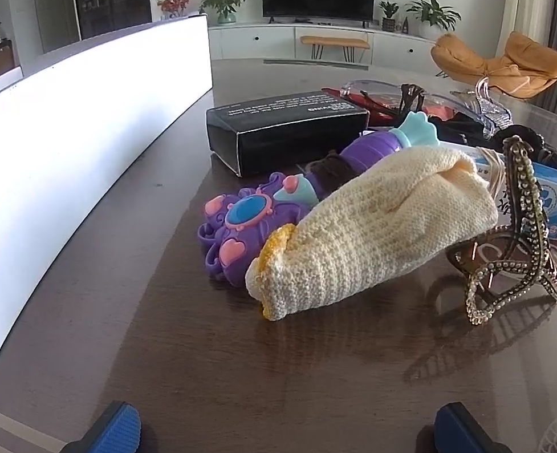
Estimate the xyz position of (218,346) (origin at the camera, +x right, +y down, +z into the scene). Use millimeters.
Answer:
(-25, 48, 137)

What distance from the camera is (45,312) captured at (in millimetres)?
153

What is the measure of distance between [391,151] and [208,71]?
318 millimetres

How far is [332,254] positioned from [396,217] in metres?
0.03

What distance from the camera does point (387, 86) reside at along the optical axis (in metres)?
0.46

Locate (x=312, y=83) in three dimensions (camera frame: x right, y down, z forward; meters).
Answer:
(0.043, -0.195, 0.445)

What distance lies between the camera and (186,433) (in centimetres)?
10.6

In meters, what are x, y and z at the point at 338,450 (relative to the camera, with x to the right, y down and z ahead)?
(0.021, 0.075, 0.101)

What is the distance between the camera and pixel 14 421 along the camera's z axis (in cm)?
10.4

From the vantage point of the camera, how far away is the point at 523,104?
511 mm

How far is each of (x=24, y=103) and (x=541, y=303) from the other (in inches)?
11.38

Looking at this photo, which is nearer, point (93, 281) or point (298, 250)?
point (298, 250)

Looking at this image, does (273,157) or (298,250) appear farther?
(273,157)

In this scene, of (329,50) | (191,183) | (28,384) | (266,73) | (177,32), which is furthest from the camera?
(329,50)

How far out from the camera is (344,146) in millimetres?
266

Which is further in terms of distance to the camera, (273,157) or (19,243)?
(273,157)

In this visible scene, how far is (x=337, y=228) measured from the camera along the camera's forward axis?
0.426 feet

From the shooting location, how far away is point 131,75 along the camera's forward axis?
0.783 ft

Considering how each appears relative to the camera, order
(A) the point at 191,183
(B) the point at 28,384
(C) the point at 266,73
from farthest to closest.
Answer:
1. (C) the point at 266,73
2. (A) the point at 191,183
3. (B) the point at 28,384

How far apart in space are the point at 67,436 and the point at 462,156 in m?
0.20

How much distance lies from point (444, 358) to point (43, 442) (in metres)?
0.17

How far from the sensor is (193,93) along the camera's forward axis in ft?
1.22

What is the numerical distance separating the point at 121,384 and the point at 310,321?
8.5 cm
